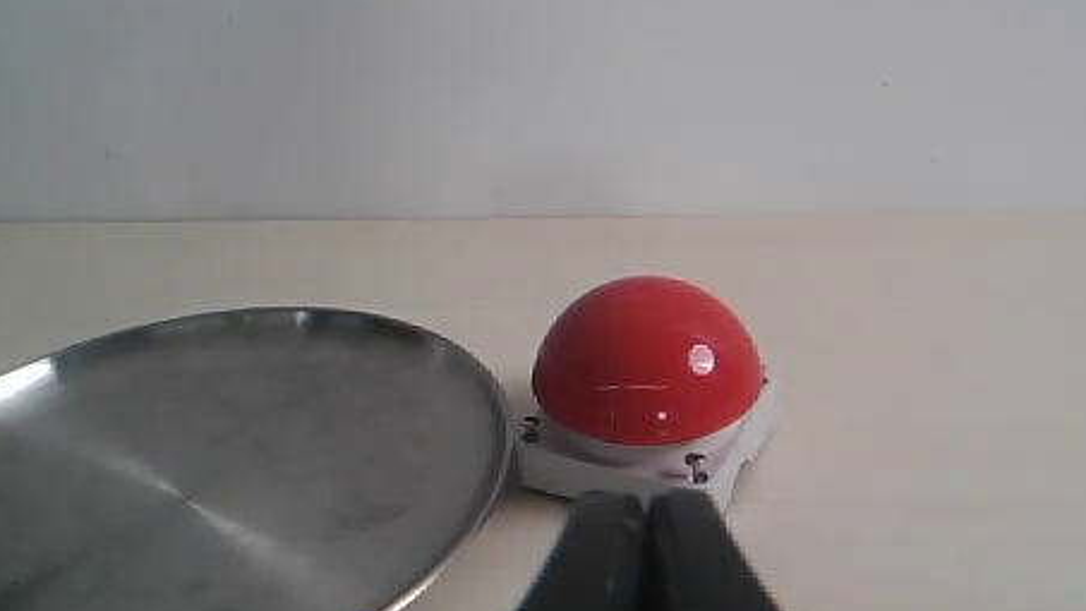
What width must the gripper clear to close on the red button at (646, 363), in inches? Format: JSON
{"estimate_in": 3.5}
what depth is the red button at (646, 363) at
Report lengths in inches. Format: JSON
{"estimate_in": 17.7}
